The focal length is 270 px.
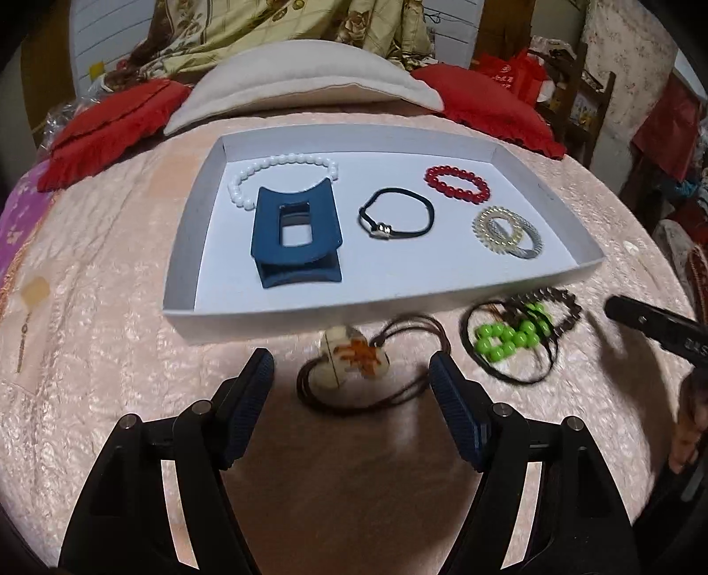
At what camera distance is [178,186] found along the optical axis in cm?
21.0

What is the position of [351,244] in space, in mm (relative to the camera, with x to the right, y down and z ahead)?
(0, -30, 181)

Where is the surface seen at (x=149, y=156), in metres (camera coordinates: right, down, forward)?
(-0.261, -0.174, 0.252)

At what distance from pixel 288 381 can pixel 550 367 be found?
15.9 centimetres

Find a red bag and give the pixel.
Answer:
(509,75)

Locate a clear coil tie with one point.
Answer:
(496,226)

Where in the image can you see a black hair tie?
(396, 212)

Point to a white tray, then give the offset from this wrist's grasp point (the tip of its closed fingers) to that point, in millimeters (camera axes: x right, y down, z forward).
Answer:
(186, 239), offset (-100, -65, 12)

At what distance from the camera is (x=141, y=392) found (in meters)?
0.106

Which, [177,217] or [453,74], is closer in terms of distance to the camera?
[177,217]

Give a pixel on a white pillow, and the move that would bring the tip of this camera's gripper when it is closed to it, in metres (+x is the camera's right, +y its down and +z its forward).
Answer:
(305,71), offset (-0.064, -0.350, 0.166)

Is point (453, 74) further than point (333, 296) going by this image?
Yes

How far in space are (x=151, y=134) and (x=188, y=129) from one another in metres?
0.060

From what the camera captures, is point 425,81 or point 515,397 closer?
point 515,397

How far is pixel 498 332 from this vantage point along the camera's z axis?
14.3 cm

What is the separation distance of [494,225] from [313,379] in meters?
0.192

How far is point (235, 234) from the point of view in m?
0.179

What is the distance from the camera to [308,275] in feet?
0.504

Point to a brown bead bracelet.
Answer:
(558, 305)

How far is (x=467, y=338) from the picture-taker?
0.144 metres

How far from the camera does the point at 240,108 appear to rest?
0.304 metres

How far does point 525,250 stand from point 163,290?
0.841 feet

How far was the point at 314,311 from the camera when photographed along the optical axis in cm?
12.1
